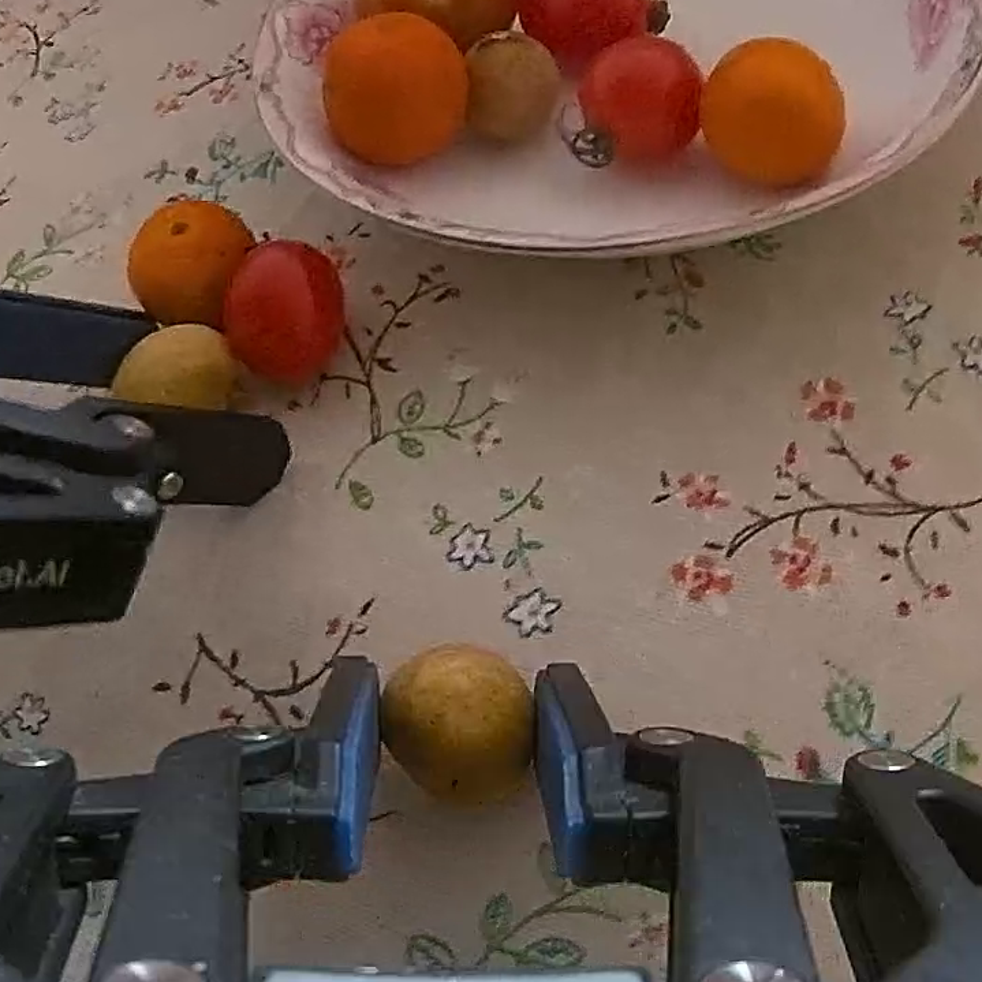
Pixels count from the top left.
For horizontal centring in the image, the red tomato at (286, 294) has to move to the right.
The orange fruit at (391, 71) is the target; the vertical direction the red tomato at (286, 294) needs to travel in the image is up.
